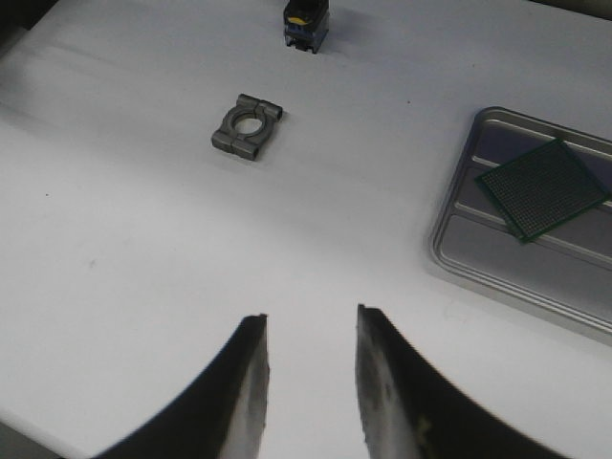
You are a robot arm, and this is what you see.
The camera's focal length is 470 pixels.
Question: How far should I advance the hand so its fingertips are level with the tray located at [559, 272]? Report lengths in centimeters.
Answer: 19.3 cm.

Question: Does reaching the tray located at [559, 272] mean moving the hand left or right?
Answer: Right.

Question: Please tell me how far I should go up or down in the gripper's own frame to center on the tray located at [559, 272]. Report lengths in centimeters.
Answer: Down 7.6 cm.

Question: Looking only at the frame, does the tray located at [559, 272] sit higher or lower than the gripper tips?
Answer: Higher.

